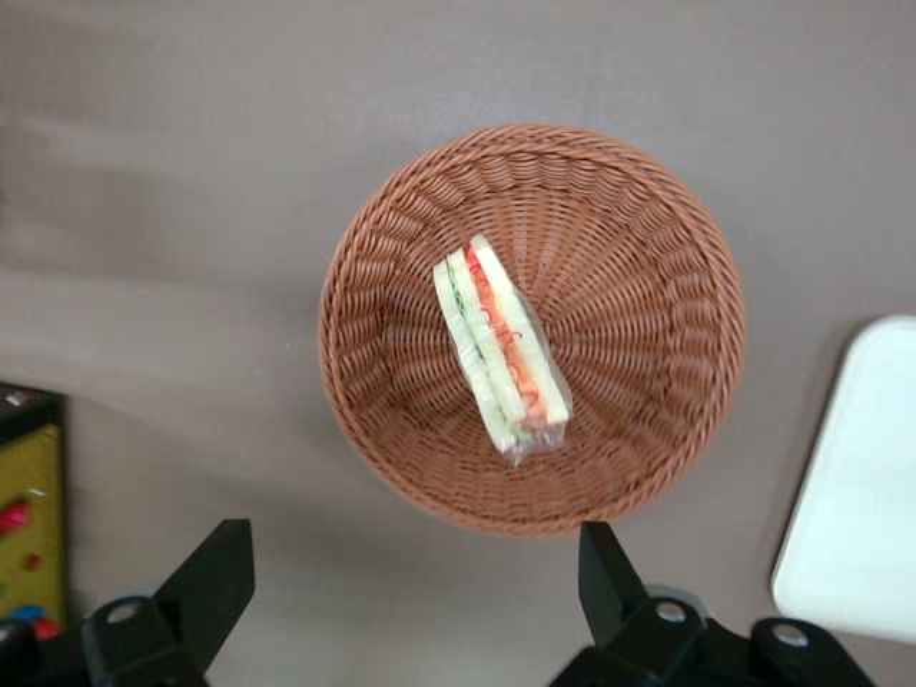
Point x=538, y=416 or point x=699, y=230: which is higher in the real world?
point x=538, y=416
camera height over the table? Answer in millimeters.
430 millimetres
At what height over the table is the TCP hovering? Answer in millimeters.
286 millimetres
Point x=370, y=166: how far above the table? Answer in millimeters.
0 millimetres
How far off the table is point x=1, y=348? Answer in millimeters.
0 millimetres
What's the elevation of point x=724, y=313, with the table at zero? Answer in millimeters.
59 millimetres
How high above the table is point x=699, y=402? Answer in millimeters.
50 millimetres
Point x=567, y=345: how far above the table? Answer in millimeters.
17 millimetres
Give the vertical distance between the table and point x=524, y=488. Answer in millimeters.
28 millimetres
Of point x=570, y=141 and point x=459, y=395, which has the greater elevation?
point x=570, y=141
